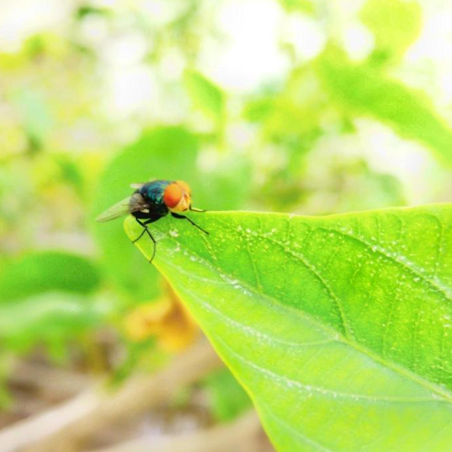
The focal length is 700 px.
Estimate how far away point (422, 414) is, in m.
0.06
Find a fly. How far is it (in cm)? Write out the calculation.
Location: (154, 206)
Edge pixels: (97, 216), (192, 200)
Apparent size = √((192 - 97)² + (216 - 200)²) = 96 px
True size ≈ 1.1 cm
Depth = focal length × true size / apparent size = 700 × 1.1 / 96 = 8.0 cm
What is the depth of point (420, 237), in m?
0.06
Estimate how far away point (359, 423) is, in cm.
6.2
